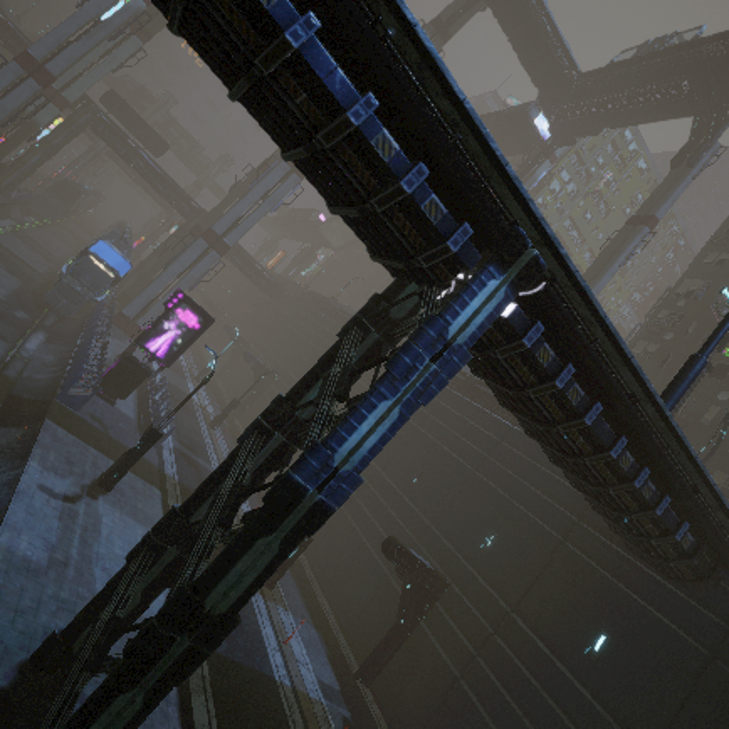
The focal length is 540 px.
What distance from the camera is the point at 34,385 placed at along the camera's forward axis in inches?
965

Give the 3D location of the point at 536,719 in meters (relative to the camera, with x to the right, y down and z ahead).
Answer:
(5.37, 10.82, 16.94)

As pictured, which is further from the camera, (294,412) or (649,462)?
(649,462)

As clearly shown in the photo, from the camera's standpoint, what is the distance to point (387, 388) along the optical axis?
9.53m

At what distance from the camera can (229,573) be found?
933cm

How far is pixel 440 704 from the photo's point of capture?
1974cm

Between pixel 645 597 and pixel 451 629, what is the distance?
747 cm

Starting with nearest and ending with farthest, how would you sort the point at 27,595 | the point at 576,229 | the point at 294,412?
the point at 294,412 < the point at 27,595 < the point at 576,229

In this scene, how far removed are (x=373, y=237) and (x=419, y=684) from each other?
1775 cm

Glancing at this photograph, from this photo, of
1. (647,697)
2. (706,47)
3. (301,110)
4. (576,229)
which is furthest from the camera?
(576,229)

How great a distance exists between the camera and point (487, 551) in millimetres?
22279

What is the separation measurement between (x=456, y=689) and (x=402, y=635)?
3187 millimetres

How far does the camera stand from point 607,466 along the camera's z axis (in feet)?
41.7

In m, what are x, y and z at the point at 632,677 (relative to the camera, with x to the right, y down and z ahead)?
(7.99, 9.22, 15.93)

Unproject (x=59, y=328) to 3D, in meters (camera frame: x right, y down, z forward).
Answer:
(-18.30, -2.37, 34.87)

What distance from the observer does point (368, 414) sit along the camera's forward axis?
31.2 ft

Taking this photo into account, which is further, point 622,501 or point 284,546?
point 622,501

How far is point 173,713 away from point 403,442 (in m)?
19.2

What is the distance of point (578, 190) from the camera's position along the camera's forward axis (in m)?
68.2

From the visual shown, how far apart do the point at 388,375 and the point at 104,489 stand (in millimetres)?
13780

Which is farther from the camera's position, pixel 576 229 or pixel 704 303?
pixel 576 229

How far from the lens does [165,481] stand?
24156 millimetres

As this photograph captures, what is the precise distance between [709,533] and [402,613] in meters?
12.1
